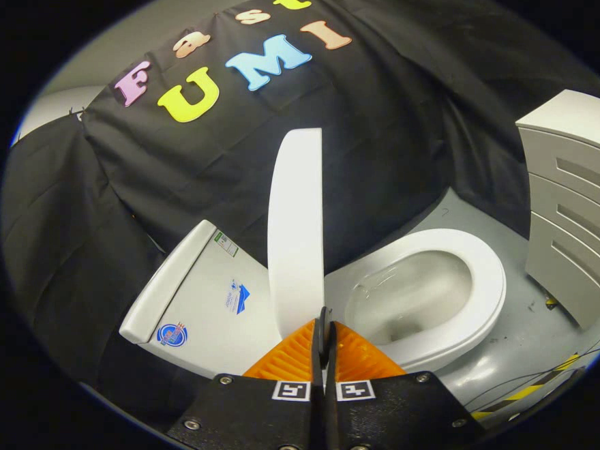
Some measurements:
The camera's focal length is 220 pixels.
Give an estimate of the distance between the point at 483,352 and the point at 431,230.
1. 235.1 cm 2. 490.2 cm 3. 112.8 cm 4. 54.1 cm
4.
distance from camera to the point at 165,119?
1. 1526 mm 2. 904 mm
2.
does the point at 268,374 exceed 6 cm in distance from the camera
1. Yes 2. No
1.
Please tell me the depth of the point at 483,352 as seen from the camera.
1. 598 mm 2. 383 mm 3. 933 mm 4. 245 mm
2.
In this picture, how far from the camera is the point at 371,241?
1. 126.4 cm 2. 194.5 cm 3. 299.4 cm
1.
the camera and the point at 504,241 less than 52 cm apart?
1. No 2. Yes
1.
